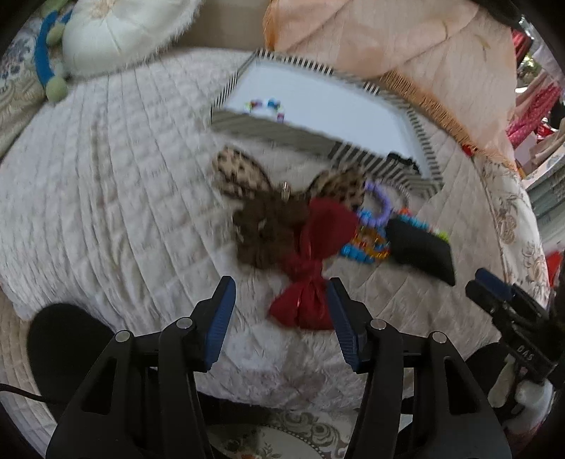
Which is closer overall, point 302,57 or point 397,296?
point 397,296

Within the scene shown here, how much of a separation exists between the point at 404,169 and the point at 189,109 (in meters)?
0.296

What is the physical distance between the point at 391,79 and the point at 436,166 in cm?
27.3

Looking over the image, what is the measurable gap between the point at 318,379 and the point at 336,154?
24.0cm

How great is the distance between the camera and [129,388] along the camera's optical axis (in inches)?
1.64

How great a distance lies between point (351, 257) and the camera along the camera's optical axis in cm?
20.3

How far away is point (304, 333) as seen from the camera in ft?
0.555

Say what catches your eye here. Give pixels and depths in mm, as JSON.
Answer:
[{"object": "shiny red bow", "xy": [311, 278], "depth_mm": 166}]

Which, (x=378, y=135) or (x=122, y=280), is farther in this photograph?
(x=378, y=135)

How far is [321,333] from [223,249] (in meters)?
0.112

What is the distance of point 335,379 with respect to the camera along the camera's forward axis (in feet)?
0.520

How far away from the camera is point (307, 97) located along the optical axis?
0.304 metres

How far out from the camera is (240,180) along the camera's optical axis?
0.611 ft

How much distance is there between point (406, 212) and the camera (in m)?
0.231

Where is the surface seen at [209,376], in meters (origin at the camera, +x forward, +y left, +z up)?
(0.142, 0.057, -0.117)

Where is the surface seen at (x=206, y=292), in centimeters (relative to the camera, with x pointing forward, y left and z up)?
(16.5, 5.9, -4.9)

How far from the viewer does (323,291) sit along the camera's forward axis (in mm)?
165

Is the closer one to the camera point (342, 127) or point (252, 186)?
point (252, 186)
